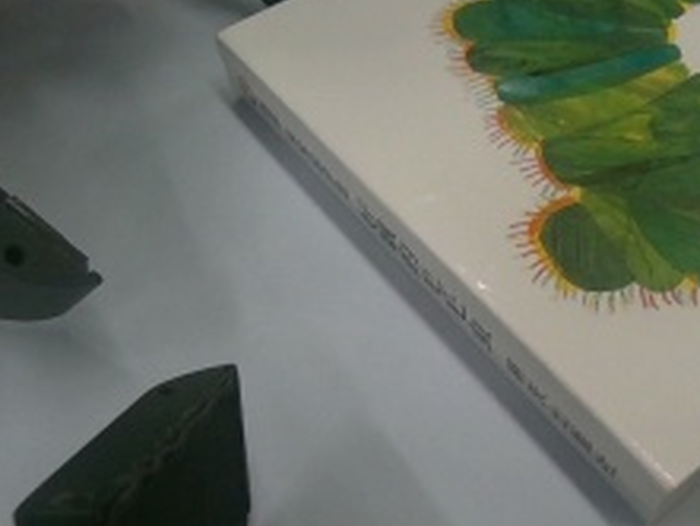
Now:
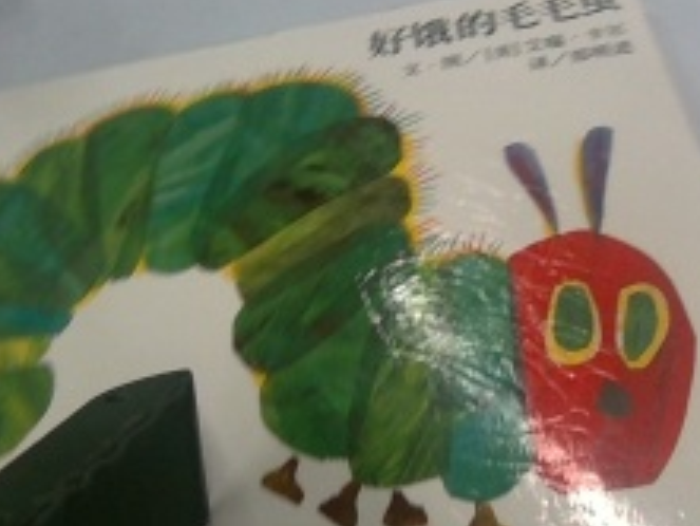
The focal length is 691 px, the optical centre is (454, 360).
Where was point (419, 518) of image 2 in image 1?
moved
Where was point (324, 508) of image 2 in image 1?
moved
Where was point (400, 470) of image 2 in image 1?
moved
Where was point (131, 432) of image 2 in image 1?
on the gripper
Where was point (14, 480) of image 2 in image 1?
on the gripper
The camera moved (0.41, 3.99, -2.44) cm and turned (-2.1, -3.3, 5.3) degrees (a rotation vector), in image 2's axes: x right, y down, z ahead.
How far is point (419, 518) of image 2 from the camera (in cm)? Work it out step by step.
Match in image 1: it moved, so can't triangulate
Depth ≈ 8.9 cm
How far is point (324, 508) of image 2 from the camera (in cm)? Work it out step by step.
Match in image 1: it moved, so can't triangulate
Depth ≈ 9.2 cm
